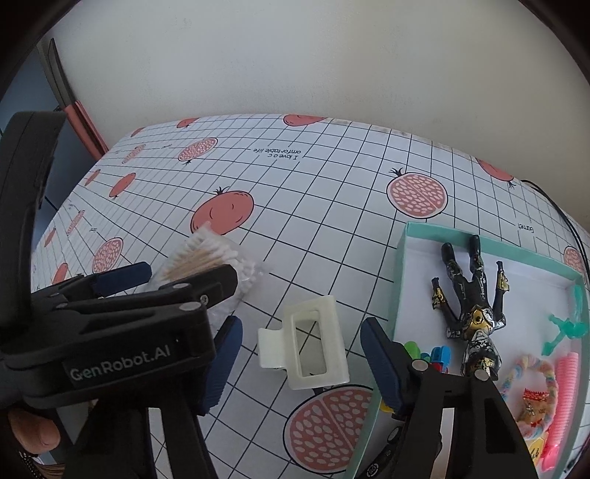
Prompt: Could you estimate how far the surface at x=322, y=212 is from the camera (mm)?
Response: 200 mm

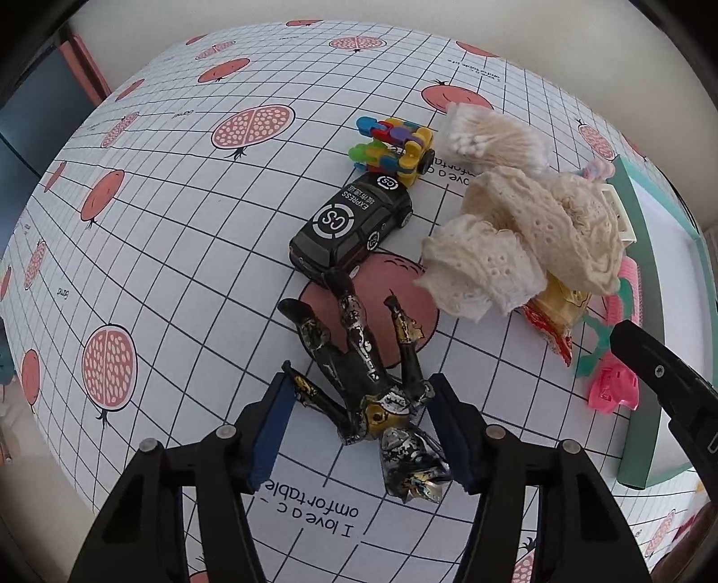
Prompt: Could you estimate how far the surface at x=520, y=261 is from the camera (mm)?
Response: 88 mm

